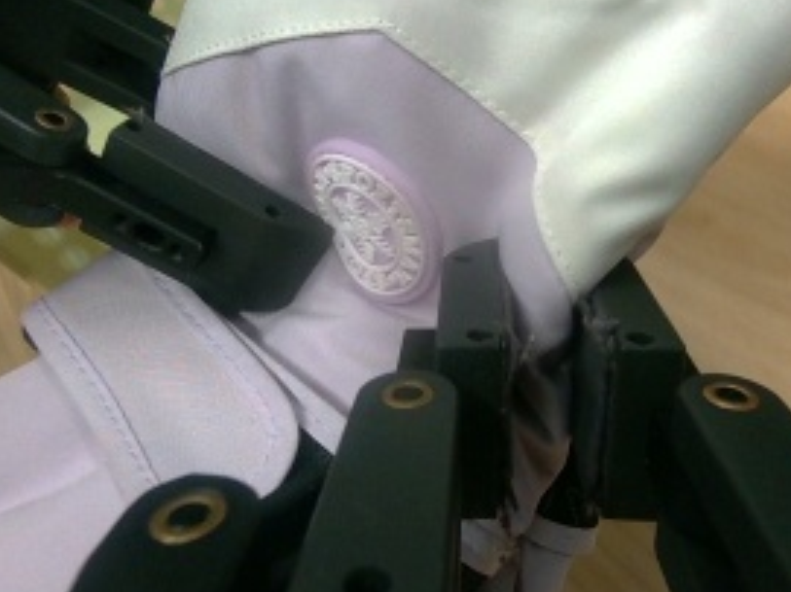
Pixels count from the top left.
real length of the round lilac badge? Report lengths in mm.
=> The physical length of the round lilac badge comes to roughly 29 millimetres.
